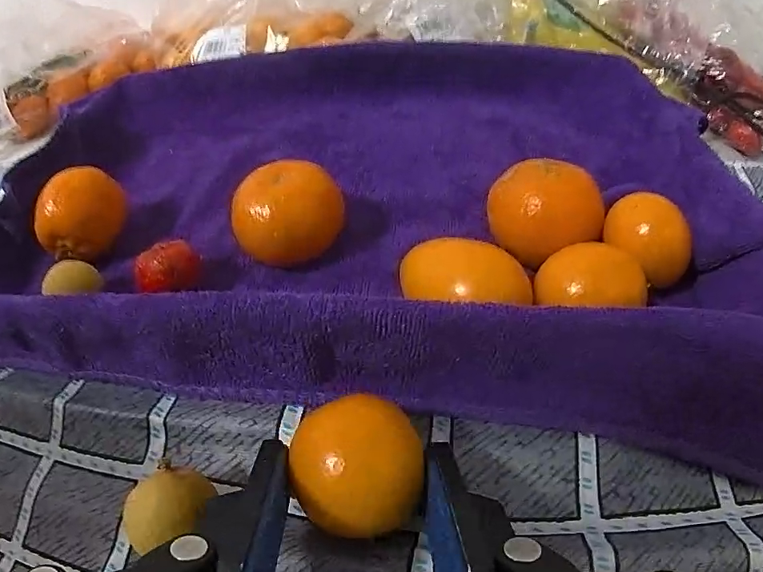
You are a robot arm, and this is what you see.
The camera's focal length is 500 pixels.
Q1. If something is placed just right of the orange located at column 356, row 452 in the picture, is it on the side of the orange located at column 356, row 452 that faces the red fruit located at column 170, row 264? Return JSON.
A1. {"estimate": "no"}

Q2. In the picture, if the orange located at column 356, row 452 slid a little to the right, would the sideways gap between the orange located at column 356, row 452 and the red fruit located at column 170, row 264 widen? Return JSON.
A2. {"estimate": "yes"}

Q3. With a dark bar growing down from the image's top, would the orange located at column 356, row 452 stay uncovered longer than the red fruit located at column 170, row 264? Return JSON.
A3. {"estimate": "yes"}

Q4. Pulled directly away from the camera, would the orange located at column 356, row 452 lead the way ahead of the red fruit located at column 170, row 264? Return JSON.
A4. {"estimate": "no"}

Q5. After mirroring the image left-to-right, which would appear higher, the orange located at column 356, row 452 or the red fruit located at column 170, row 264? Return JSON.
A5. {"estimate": "the red fruit"}

